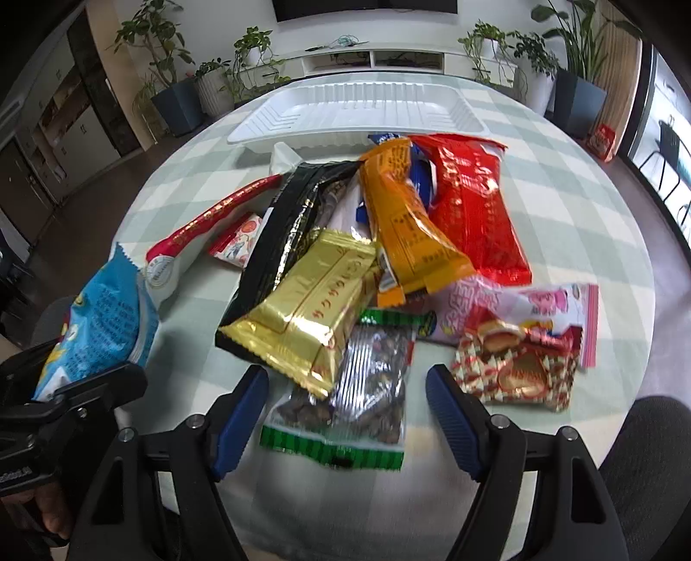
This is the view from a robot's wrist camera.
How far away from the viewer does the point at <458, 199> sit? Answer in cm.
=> approx. 12.5 centimetres
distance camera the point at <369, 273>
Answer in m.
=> approx. 0.114 metres
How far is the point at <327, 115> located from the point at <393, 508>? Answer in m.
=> approx. 0.381 metres
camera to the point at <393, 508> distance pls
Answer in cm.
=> approx. 8.6 centimetres
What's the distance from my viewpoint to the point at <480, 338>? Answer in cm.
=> approx. 10.2 centimetres
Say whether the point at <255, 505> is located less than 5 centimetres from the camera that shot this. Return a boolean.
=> false
